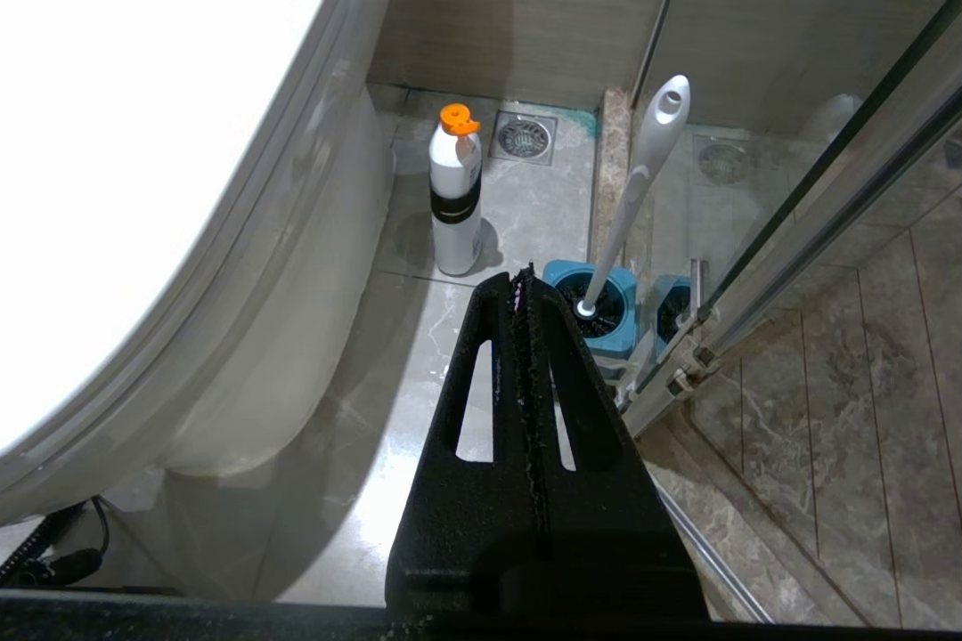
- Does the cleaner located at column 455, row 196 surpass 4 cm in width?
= yes
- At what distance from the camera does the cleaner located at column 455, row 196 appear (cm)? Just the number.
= 64.3
